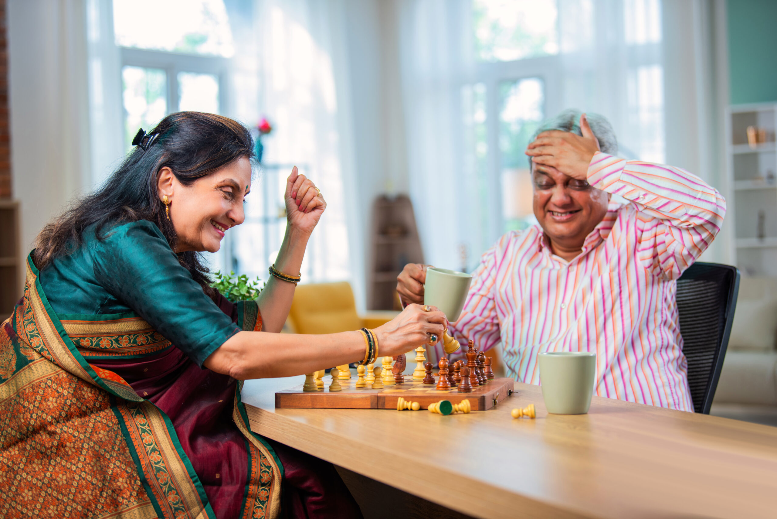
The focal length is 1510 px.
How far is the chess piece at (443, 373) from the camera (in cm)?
251.9
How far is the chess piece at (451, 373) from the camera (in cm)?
258.6
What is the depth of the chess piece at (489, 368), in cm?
273.2
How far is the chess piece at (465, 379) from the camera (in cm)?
247.8
